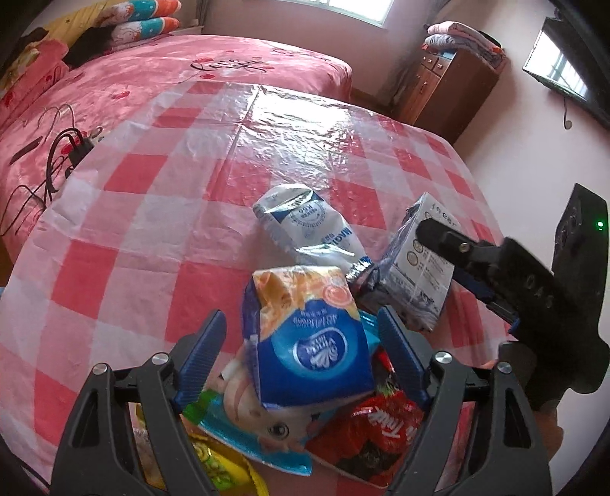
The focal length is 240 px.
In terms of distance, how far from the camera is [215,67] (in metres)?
0.587

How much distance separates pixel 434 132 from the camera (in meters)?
1.179

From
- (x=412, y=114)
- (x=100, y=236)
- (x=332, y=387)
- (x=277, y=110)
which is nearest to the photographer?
(x=332, y=387)

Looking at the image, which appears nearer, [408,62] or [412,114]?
[412,114]

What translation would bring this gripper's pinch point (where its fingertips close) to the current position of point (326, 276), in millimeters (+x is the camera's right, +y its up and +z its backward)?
(14, 20, -2)

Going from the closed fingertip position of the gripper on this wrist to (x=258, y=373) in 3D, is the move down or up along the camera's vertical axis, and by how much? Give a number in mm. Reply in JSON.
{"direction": "down", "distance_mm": 20}

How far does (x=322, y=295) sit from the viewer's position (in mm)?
121

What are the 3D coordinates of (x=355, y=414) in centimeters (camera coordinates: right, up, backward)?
(2.9, -8.8, -10.0)

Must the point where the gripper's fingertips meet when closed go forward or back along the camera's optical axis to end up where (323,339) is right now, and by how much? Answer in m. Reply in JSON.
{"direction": "back", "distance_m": 0.028}

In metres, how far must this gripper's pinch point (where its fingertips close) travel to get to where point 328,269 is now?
0.028

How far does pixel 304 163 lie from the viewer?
235 millimetres

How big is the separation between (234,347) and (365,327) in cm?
8.0

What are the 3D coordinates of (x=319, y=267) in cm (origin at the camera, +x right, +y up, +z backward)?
(1.0, -1.0, -13.6)

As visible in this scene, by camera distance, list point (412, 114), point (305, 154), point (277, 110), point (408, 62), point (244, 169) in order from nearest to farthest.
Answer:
1. point (244, 169)
2. point (305, 154)
3. point (277, 110)
4. point (412, 114)
5. point (408, 62)

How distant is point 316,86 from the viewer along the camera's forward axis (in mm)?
706

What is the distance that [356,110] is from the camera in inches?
14.02

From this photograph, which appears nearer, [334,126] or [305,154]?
[305,154]

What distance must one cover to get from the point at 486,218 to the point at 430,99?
1209 millimetres

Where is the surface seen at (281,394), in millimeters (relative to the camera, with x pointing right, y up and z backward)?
(-9, -61, -85)

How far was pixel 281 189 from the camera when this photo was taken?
179mm

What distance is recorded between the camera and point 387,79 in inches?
70.35

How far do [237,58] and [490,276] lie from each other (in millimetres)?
1061

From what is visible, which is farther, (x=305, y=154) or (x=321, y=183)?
(x=305, y=154)

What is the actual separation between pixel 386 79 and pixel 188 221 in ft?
8.352

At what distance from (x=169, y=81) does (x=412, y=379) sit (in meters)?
0.834

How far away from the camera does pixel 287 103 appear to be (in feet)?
1.015

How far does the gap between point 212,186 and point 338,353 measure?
166mm
